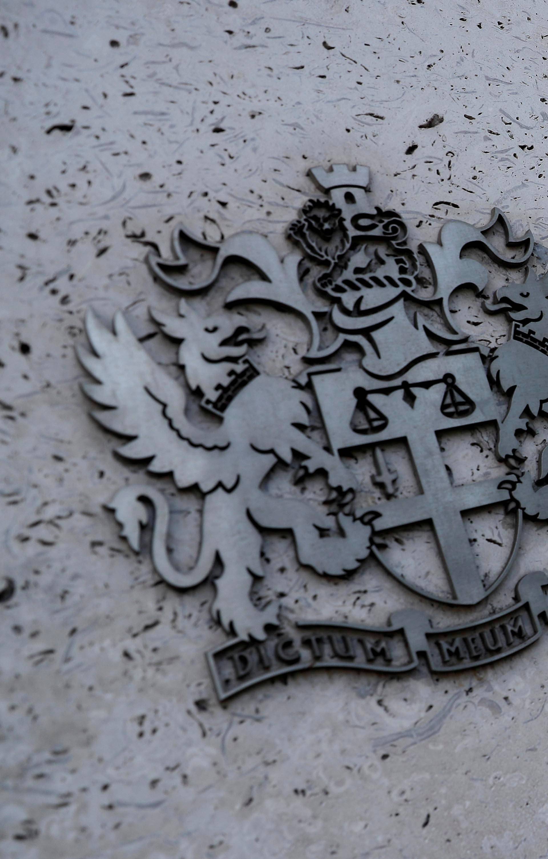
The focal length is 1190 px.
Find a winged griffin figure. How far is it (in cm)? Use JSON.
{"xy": [217, 456], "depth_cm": 139.6}
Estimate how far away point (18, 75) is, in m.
1.473
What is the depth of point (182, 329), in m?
1.431
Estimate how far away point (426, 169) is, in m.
1.689
